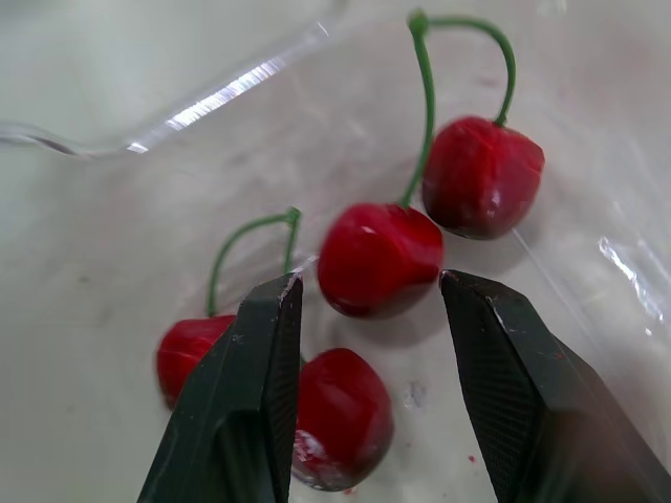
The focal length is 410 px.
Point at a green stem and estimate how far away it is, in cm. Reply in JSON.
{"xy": [291, 217], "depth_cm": 12.1}
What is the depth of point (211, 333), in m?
0.102
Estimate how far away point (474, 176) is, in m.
0.098
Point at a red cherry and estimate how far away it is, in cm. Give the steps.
Position in the image: (483, 170)
Opposite edges: (462, 234), (498, 126)
Apparent size = √((498 − 462)² + (234 − 126)²) = 114 px
Real size ≈ 2.8 cm
Depth = focal length × real size ÷ apparent size = 410 × 2.8 ÷ 114 = 10.1 cm
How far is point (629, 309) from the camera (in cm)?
10.6
